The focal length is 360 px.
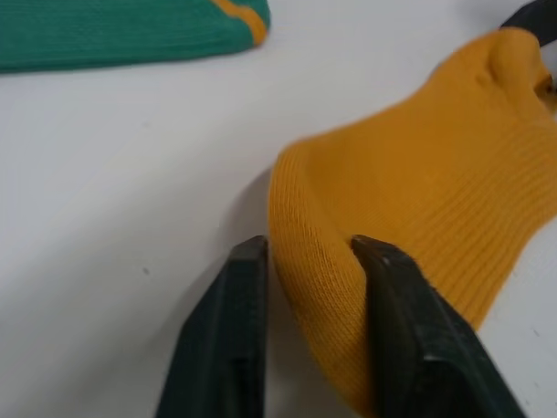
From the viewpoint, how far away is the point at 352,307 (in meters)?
0.073

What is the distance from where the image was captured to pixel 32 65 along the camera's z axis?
0.113 metres

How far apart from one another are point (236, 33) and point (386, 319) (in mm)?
128

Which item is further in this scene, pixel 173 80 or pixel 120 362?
pixel 173 80

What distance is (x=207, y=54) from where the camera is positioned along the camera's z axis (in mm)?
142

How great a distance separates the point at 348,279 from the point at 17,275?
0.080m

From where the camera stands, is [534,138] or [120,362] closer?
[120,362]

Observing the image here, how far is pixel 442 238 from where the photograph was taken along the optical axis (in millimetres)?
116

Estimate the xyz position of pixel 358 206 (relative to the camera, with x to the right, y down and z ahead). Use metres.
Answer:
(0.026, -0.001, 0.116)

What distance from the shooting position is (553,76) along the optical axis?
183 millimetres

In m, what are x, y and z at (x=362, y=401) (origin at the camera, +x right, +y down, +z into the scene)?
(0.017, 0.038, 0.071)

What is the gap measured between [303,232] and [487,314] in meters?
0.071

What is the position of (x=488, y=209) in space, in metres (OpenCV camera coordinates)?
(0.075, 0.000, 0.128)

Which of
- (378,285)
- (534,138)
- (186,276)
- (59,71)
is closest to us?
(378,285)

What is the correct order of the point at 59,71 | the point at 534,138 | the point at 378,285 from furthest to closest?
1. the point at 534,138
2. the point at 59,71
3. the point at 378,285

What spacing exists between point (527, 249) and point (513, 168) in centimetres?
3.4

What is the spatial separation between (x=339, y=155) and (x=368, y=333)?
6.5 centimetres

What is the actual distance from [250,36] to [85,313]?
0.121m

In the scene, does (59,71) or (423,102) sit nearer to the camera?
(59,71)

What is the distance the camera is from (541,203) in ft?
0.454

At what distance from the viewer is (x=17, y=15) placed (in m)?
0.113

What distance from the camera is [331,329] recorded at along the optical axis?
0.074 metres

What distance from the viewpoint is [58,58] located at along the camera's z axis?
0.116 meters
